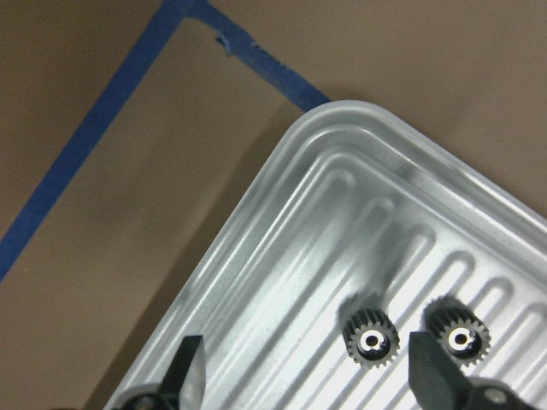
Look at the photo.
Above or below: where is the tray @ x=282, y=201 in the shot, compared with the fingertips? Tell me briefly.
In the shot, the tray @ x=282, y=201 is above the fingertips.

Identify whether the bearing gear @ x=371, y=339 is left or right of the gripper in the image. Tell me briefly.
Right, judging by the image.

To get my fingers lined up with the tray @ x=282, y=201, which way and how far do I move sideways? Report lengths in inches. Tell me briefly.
0.3 inches to the left or so.

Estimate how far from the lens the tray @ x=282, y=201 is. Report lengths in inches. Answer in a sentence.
The depth is 6.4 inches.

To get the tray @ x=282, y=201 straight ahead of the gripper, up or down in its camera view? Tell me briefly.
Looks like up.

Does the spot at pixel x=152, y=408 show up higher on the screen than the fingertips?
No.

